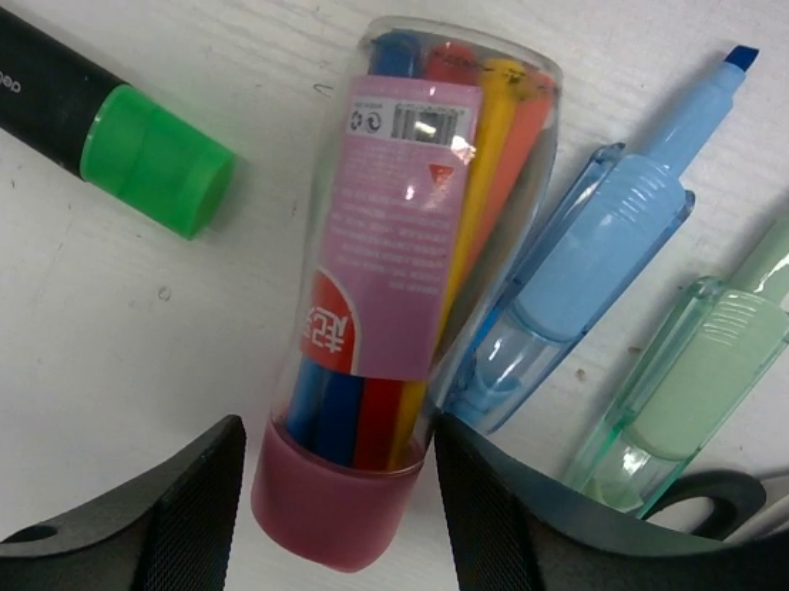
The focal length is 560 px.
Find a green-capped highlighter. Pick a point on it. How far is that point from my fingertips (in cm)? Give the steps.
Where the fingertips would meet: pixel (339, 417), depth ≈ 14.9 cm
Green-capped highlighter: pixel (91, 120), depth ≈ 13.3 cm
Ahead = object depth − fingertip depth = 13.3 − 14.9 = -1.6 cm
Right of the fingertips ≈ -5.9 cm
Down from the fingertips ≈ -7.3 cm
Distance = √(ahead² + right² + down²) = √((-1.6)² + (-5.9)² + (-7.3)²) = 9.5 cm
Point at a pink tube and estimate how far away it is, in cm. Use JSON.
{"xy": [383, 242], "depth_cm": 11.0}
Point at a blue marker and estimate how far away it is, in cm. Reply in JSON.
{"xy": [590, 271], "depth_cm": 13.6}
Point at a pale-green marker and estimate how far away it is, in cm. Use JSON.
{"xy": [695, 385], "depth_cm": 14.4}
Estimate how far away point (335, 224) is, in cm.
11.4
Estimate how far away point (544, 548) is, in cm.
7.0
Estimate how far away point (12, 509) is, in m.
0.194
